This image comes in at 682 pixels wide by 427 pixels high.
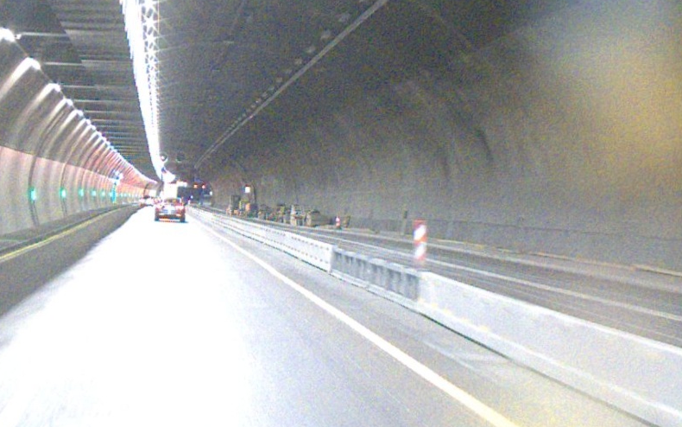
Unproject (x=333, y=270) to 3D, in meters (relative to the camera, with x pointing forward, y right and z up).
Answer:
(28.87, -0.16, -1.11)

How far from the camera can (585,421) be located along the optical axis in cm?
991

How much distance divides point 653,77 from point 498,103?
40.4 ft

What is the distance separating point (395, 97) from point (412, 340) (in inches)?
1581

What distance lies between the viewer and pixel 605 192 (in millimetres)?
35733

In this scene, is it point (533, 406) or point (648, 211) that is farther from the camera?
point (648, 211)

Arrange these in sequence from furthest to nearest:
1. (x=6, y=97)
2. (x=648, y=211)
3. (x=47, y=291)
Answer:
(x=6, y=97) → (x=648, y=211) → (x=47, y=291)

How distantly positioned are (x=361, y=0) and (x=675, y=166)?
14.1 m

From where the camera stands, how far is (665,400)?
9.93 meters

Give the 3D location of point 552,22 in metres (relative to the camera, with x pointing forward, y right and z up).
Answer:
(33.25, 4.90, 4.28)

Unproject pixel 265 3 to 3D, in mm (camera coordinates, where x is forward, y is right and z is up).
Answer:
(49522, -2692, 7113)

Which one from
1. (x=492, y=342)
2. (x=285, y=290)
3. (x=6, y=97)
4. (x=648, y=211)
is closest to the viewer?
(x=492, y=342)

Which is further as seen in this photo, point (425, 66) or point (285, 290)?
point (425, 66)

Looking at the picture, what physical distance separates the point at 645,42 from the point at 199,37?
33.2 metres

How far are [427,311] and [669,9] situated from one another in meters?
10.9

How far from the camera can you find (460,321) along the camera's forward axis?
1646 centimetres

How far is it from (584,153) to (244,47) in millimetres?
28725

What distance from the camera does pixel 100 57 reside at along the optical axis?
40.8 meters

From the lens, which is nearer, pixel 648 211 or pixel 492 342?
pixel 492 342

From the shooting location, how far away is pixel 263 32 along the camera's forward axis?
56921mm

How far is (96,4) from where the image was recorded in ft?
95.5

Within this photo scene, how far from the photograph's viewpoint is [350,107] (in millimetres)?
66015

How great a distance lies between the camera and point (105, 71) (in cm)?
4546
